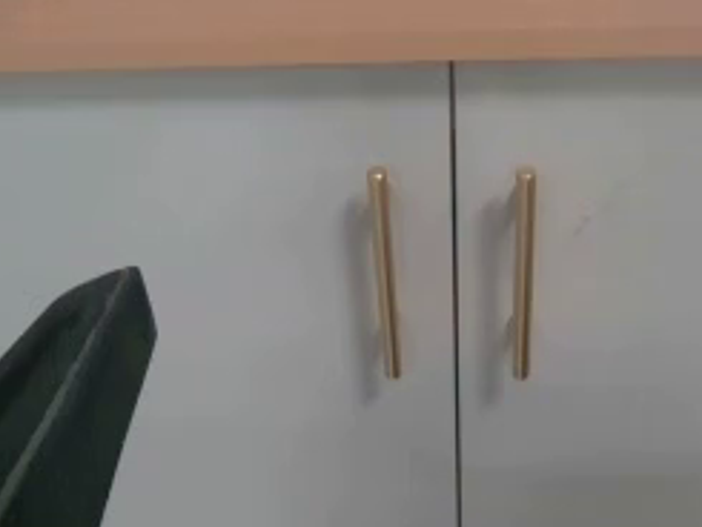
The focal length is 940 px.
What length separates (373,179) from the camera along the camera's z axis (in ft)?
1.625

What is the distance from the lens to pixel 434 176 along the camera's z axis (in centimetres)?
52.3

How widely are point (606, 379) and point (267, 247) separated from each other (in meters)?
0.233

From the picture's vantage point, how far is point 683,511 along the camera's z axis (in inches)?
26.22

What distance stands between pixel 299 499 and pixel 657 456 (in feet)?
0.856

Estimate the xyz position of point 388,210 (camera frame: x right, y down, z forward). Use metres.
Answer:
(0.021, -0.027, 0.505)

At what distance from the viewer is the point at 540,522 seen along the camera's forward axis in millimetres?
685

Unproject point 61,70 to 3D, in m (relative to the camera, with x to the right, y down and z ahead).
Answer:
(-0.145, -0.096, 0.496)

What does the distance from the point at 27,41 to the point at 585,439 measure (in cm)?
42.0

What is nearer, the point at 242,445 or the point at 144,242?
the point at 144,242

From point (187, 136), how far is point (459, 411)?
0.253m

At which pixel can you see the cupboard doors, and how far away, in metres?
(436, 382), 0.611 metres

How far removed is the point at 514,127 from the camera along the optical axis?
1.643 feet

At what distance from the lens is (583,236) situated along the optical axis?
21.11 inches

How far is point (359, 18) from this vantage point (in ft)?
1.599

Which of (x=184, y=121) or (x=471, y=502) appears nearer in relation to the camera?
(x=184, y=121)

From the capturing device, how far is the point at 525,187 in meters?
0.496

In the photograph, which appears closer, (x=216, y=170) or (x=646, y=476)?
(x=216, y=170)
